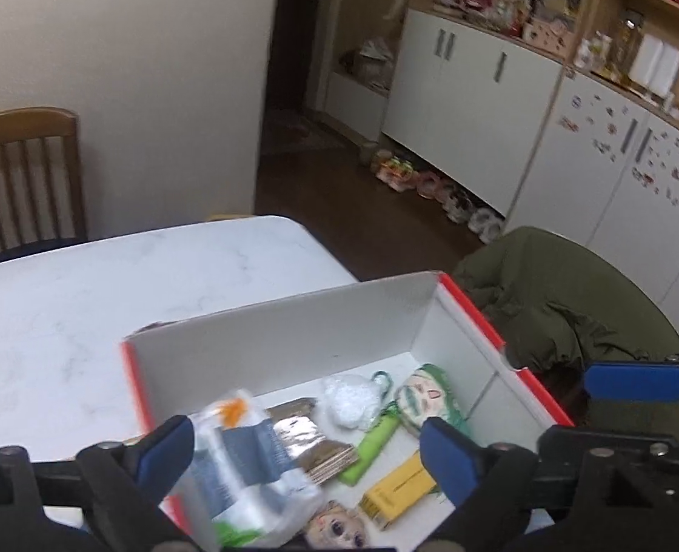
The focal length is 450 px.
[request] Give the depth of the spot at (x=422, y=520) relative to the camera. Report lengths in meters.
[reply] Approximately 0.319 m
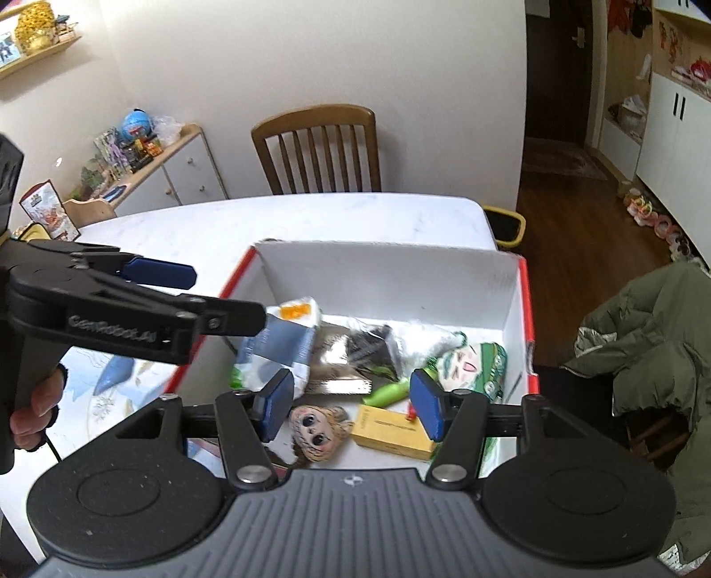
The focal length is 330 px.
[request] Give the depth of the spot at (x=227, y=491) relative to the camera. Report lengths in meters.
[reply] Approximately 0.052 m
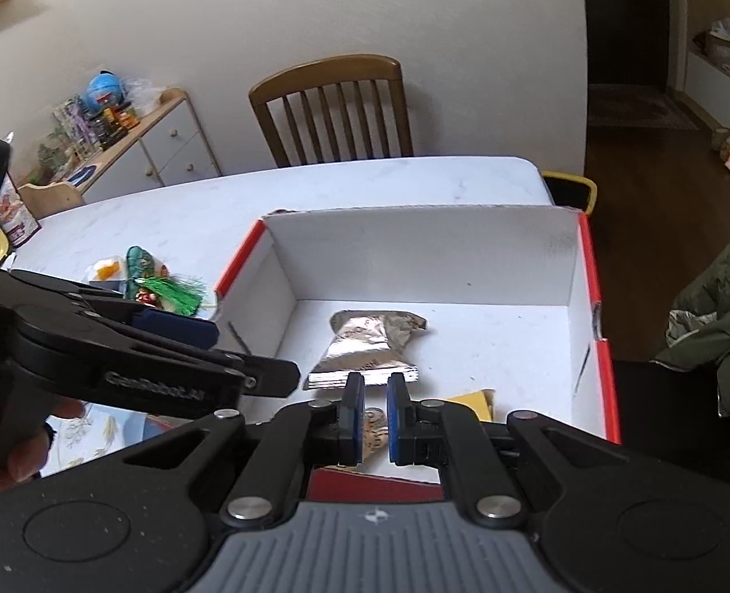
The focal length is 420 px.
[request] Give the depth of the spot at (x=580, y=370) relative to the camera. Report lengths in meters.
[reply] Approximately 0.265 m
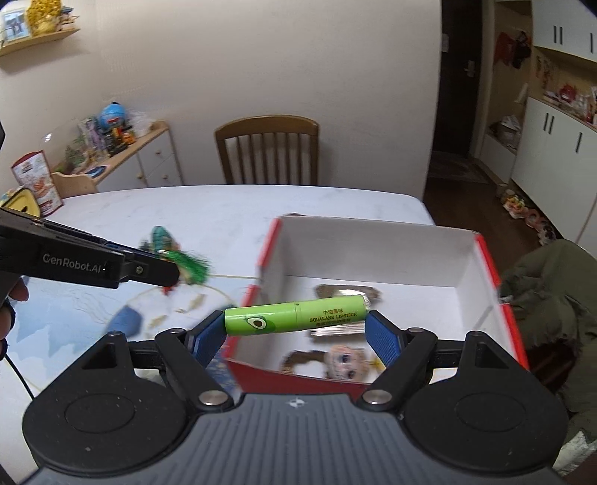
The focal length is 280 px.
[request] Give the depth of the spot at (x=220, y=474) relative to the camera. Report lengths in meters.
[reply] Approximately 0.034 m
